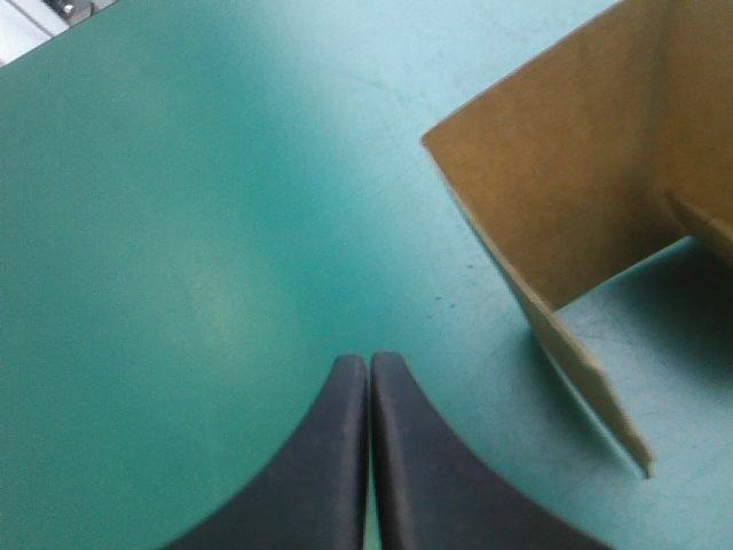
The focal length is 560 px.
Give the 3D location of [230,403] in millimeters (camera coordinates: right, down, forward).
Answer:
(-86, 103, 373)

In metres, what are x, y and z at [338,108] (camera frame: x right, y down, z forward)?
(-0.018, -0.107, 0.438)

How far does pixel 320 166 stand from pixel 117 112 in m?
0.217

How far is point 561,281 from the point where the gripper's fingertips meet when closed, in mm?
230

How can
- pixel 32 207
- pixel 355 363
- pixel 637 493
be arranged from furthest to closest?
pixel 32 207 → pixel 637 493 → pixel 355 363

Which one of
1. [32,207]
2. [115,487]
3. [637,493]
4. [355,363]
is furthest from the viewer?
[32,207]

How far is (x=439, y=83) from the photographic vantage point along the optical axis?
1.375 feet

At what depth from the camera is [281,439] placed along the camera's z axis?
0.354 m

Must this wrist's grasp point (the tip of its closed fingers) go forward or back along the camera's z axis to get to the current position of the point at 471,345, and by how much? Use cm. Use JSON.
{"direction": "forward", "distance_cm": 22.0}

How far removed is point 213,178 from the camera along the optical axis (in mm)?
451

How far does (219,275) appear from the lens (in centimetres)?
41.4

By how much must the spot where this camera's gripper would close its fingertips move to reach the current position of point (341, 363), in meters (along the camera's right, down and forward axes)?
(-0.005, -0.009, -0.010)

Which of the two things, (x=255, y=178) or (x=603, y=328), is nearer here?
(x=603, y=328)

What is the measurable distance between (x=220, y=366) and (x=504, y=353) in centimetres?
18.8

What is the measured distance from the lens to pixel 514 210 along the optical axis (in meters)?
0.274

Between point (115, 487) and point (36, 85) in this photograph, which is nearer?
point (115, 487)

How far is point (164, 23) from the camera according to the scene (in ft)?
1.769

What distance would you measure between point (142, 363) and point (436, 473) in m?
0.375

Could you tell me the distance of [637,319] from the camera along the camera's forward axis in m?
0.318

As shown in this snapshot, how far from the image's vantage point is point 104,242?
0.460m

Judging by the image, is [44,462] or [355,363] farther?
[44,462]

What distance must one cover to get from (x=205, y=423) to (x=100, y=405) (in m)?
0.088

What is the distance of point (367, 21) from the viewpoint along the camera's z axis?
1.522 feet

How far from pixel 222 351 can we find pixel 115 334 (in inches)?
3.68

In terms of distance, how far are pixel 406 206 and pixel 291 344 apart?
0.121 metres

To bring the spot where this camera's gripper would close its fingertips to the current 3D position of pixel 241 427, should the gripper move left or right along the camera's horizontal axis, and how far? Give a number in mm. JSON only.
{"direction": "left", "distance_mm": 79}

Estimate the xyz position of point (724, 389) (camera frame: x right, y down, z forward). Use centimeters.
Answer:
(18.6, 7.3, 29.4)
